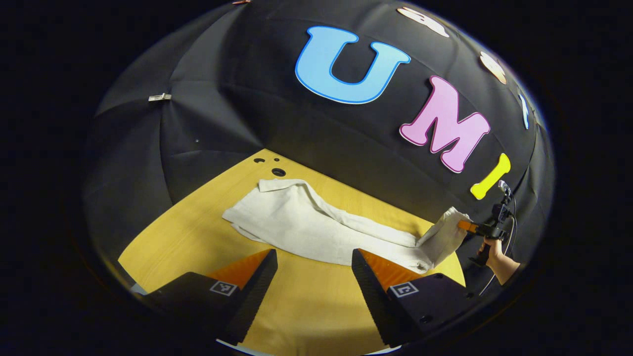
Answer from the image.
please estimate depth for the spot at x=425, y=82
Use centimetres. Depth: 31.5 cm.
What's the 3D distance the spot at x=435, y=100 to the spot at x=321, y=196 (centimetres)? About 55.5 cm apart.
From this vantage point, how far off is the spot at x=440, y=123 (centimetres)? I'd say 37.9 cm.
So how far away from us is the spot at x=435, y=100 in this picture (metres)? 0.336 m.
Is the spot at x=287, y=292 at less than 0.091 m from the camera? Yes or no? no
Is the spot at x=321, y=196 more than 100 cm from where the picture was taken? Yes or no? no
